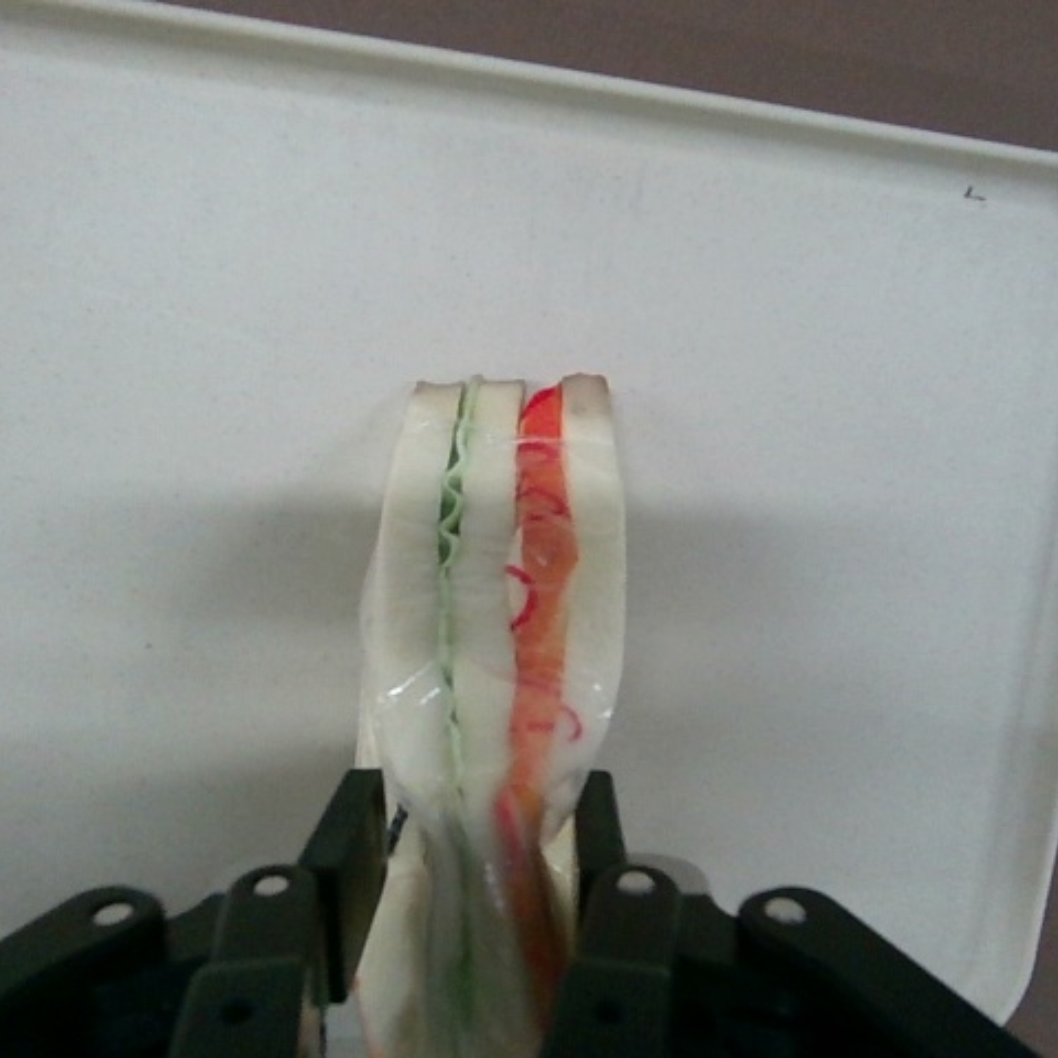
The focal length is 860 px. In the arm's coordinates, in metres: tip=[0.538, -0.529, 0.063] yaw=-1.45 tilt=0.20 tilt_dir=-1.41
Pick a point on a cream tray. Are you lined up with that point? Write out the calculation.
Cream tray: at (100, 331)
Where the gripper would land: (482, 814)
Error right in the picture: about -0.075 m
Error up in the picture: about 0.094 m
Picture right, in the arm's axes = (cos(yaw), sin(yaw)) = (cos(-1.45), sin(-1.45)) = (0.121, -0.993)
Picture up, in the arm's axes = (-sin(yaw), cos(yaw)) = (0.993, 0.121)
Move = error right * picture right + error up * picture up = -0.075 * (0.121, -0.993) + 0.094 * (0.993, 0.121) = (0.084, 0.086) m
New position = tip + move = (0.538, -0.529) + (0.084, 0.086) = (0.622, -0.443) m
Length of the move = sqrt(0.084^2 + 0.086^2) = 0.120 m
Lined up (within 0.02 m)? 0.120 >= 0.02, so no
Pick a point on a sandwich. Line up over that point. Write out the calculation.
Sandwich: at (497, 596)
Where the gripper would land: (482, 814)
Error right in the picture: about 0.002 m
Error up in the picture: about 0.044 m
Picture right, in the arm's axes = (cos(yaw), sin(yaw)) = (cos(-1.45), sin(-1.45)) = (0.121, -0.993)
Picture up, in the arm's axes = (-sin(yaw), cos(yaw)) = (0.993, 0.121)
Move = error right * picture right + error up * picture up = 0.002 * (0.121, -0.993) + 0.044 * (0.993, 0.121) = (0.044, 0.003) m
New position = tip + move = (0.538, -0.529) + (0.044, 0.003) = (0.582, -0.526) m
Length of the move = sqrt(0.044^2 + 0.003^2) = 0.044 m
Already lined up (within 0.02 m)? 0.044 >= 0.02, so no
